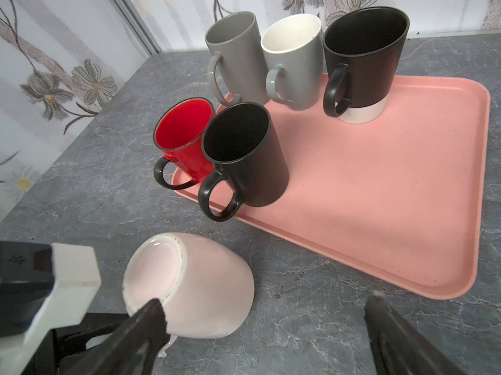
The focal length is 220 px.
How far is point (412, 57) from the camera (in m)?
0.347
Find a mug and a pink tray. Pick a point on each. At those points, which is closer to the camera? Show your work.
Mug: pixel (366, 36), depth: about 27.6 cm
Pink tray: pixel (379, 203), depth: about 24.8 cm
Compare the depths: 24.8 < 27.6
Closer: pink tray
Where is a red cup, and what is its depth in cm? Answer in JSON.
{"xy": [180, 125], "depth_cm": 32.5}
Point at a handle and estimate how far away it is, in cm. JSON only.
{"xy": [333, 110], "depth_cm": 25.4}
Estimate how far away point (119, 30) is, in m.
0.620
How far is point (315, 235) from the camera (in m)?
0.252
